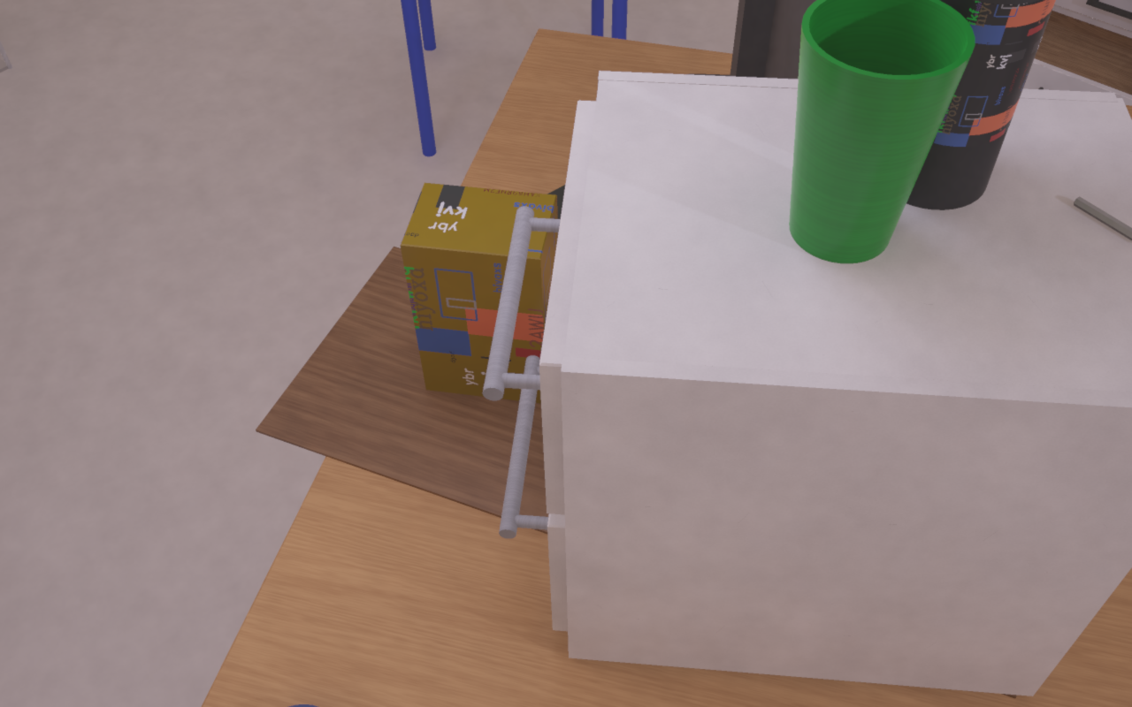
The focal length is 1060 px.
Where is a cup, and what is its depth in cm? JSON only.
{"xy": [868, 117], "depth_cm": 43.8}
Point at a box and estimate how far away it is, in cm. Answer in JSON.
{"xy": [470, 282], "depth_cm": 73.3}
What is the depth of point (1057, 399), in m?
0.454
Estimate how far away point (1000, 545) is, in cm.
54.0
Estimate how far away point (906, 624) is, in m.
0.610
